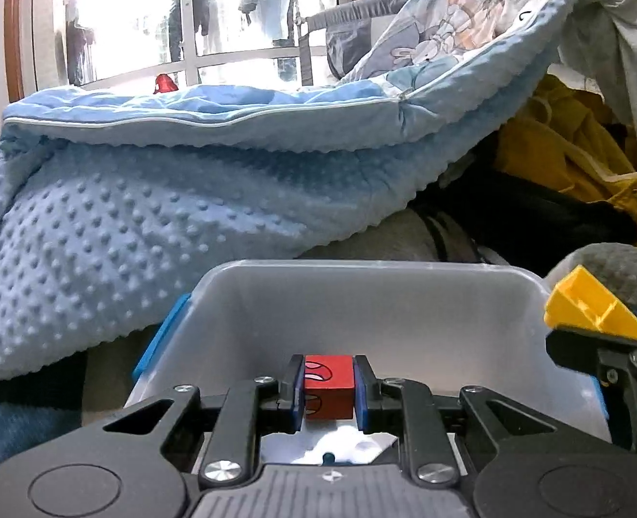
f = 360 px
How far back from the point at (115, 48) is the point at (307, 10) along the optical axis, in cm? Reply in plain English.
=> The depth of the point at (307, 10) exceeds that of the point at (115, 48) by 37.7 centimeters.
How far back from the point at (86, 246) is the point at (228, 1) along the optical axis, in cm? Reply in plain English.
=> The depth of the point at (228, 1) exceeds that of the point at (86, 246) by 178.1 centimeters.
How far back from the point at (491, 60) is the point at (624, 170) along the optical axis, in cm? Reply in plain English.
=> The depth of the point at (624, 170) exceeds that of the point at (491, 60) by 5.1 centimeters.
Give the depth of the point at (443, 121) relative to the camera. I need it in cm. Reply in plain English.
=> The point at (443, 121) appears at a camera distance of 35.6 centimeters.
